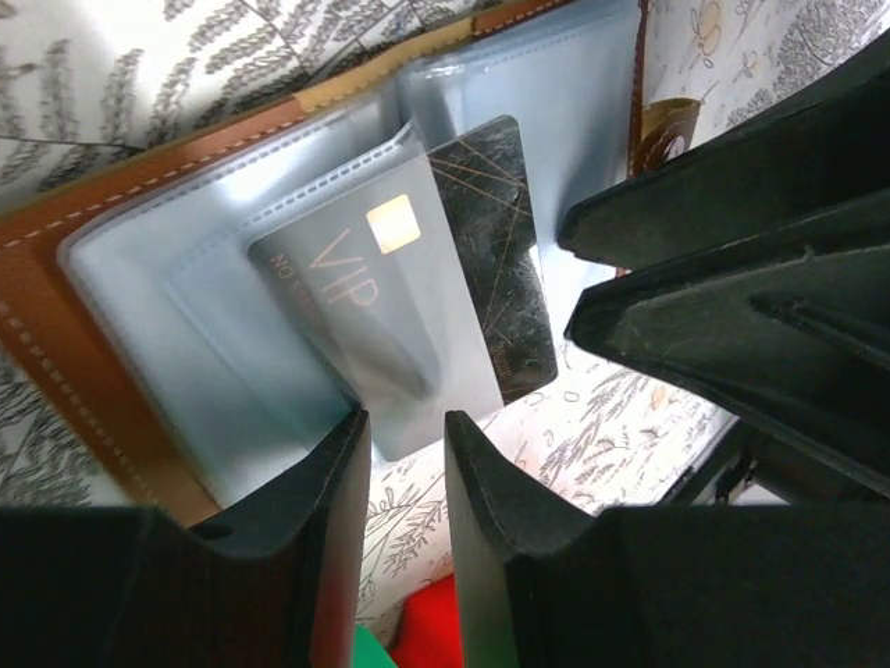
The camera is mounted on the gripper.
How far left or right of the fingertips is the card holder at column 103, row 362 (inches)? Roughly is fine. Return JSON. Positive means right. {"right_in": -2}
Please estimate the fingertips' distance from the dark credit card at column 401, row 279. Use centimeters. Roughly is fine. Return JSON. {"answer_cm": 4}
